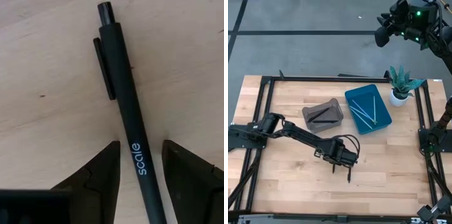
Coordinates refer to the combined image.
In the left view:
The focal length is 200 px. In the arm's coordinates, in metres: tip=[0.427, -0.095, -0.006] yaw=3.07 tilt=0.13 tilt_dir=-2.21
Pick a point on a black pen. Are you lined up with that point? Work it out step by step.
Black pen: pixel (125, 106)
Going straight down, the gripper lands at: (136, 148)
Error right in the image ≈ -0.007 m
Error up in the image ≈ 0.026 m
Image right, in the arm's axes = (cos(yaw), sin(yaw)) = (cos(3.07), sin(3.07)) = (-0.997, 0.072)
Image up, in the arm's axes = (-sin(yaw), cos(yaw)) = (-0.072, -0.997)
Move = error right * image right + error up * image up = -0.007 * (-0.997, 0.072) + 0.026 * (-0.072, -0.997) = (0.005, -0.026) m
New position = tip + move = (0.427, -0.095) + (0.005, -0.026) = (0.432, -0.121) m
Distance to move = sqrt(0.005^2 + (-0.026)^2) = 0.026 m
Lined up (within 0.02 m)? 0.026 >= 0.02, so no
